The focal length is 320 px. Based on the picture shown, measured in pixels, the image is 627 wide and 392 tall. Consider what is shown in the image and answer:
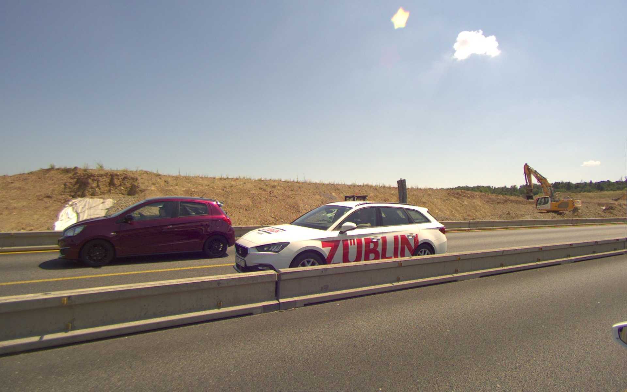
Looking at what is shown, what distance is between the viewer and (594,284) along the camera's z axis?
590cm

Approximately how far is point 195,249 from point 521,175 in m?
54.8

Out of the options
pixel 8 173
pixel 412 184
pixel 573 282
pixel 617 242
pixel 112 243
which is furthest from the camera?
pixel 412 184

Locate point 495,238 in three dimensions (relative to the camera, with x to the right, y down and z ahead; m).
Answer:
(7.00, 1.51, 12.50)

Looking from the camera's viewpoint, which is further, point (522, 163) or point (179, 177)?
point (522, 163)

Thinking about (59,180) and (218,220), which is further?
(59,180)

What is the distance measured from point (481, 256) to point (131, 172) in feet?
128

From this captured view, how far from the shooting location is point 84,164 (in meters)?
37.6

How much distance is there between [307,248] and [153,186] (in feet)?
116

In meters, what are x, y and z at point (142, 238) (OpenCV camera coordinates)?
(-3.84, 0.85, 7.11)

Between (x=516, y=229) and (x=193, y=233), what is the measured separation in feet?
52.3

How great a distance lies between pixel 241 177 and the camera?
1703 inches

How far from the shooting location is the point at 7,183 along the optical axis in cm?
3725

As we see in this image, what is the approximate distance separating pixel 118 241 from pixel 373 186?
4878 centimetres

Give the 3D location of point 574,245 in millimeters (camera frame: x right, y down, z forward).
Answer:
(7086, 1237, 8809)

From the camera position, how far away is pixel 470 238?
12.4 meters

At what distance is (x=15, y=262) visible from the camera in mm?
6776

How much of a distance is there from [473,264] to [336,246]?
307 centimetres

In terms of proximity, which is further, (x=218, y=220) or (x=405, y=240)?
(x=218, y=220)

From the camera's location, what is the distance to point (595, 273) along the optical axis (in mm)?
6706

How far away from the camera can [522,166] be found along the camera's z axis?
50.2 metres

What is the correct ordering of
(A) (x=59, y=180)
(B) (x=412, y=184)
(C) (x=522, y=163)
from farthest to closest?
1. (B) (x=412, y=184)
2. (C) (x=522, y=163)
3. (A) (x=59, y=180)

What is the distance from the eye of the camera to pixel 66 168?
127ft
